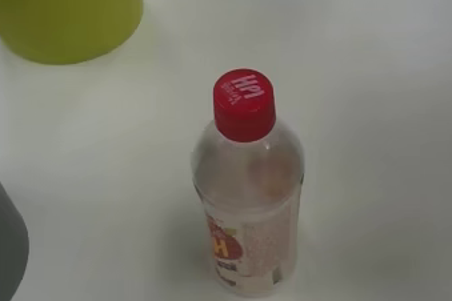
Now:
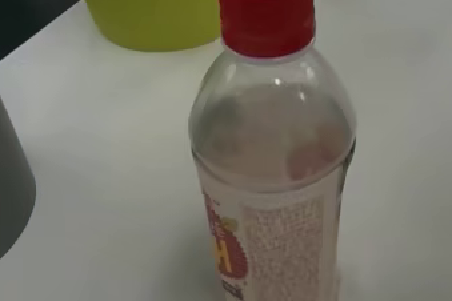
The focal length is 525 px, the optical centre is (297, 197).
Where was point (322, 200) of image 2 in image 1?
[290, 204]
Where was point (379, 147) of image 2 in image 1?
[294, 117]
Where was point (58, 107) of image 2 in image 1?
[6, 136]
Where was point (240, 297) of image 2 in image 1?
[234, 269]
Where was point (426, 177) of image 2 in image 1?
[335, 136]
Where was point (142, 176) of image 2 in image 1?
[110, 185]
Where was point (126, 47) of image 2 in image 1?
[44, 62]
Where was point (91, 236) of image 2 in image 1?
[88, 246]
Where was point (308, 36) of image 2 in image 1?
[273, 119]
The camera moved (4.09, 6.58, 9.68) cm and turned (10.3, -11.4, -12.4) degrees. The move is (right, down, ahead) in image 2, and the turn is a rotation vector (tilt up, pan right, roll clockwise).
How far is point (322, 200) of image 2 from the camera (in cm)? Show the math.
Match in image 1: (290, 204)
Lens distortion: small
Corrected for the turn = (290, 204) rotated by (-10.3, 11.4, 12.4) degrees = (384, 310)
Shift in y = 310 - 200 = 110 px
Pixels from centre = 310 - 197 = 113 px
Depth = (focal length * move down - pixels from centre * move ahead) / shift = (525 * 6.58 - 113 * 9.68) / 110 = (3454.5 - 1093.84) / 110 = 2360.66 / 110 = 21.5 cm
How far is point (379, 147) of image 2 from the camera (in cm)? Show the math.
Match in image 1: (294, 117)
Lens distortion: small
Corrected for the turn = (294, 117) rotated by (-10.3, 11.4, 12.4) degrees = (406, 224)
Shift in y = 224 - 147 = 77 px
Pixels from centre = 224 - 197 = 27 px
Depth = (focal length * move down - pixels from centre * move ahead) / shift = (525 * 6.58 - 27 * 9.68) / 77 = (3454.5 - 261.36) / 77 = 3193.14 / 77 = 41.5 cm
